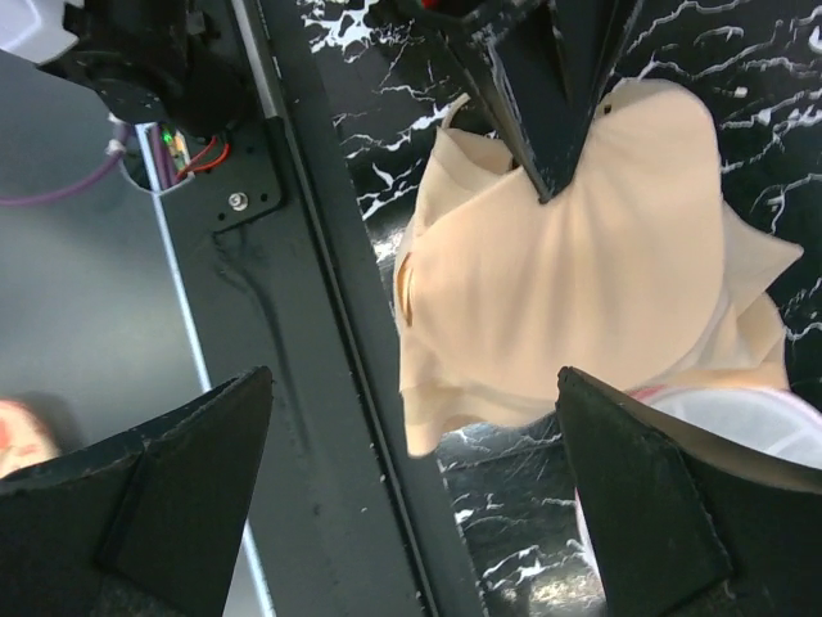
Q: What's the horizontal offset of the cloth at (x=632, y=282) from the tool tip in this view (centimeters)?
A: 9.1 cm to the right
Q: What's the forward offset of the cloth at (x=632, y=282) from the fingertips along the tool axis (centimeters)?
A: about 6.2 cm
